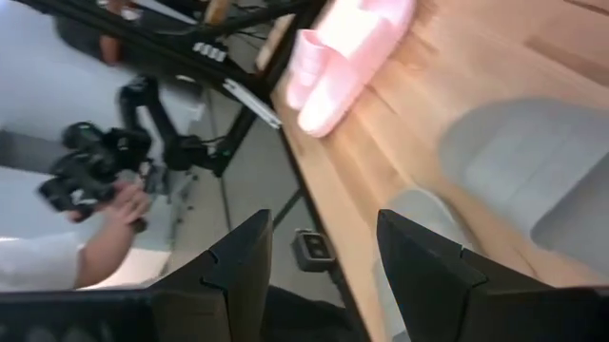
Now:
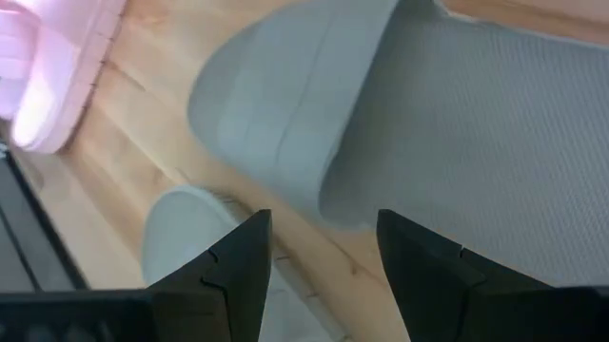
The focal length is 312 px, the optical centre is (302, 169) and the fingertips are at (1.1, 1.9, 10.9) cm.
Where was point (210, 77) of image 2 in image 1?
[465, 131]
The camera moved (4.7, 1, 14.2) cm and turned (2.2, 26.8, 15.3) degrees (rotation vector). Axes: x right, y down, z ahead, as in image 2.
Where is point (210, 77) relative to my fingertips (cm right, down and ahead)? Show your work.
In image 1: (465, 131)
Lens distortion: small
Without the rotation = (465, 131) rotated by (-2.2, -26.8, -15.3) degrees = (295, 128)
Disparity in x = 295 - 210 = 85 px
Pixels from centre = 295 - 302 = -7 px
Depth = (focal length * move right - pixels from centre * move ahead) / disparity = (312 * 4.7 - (-7) * 14.2) / 85 = (1466.4 - (-99.4)) / 85 = 1565.8 / 85 = 18.4 cm
Right of the camera = (x - centre x) * depth / focal length = (210 - 302) * 18.4 / 312 = -5.4 cm
Down from the camera = (y - centre y) * depth / focal length = (77 - 169) * 18.4 / 312 = -5.4 cm
From the fingertips = (right, down, depth) - fingertips = (-5.4, -5.4, 18.4) - (1.1, 1.9, 10.9) = (-6.5, -7.3, 7.5) cm
If I closed now, would that point be between the fingertips? no
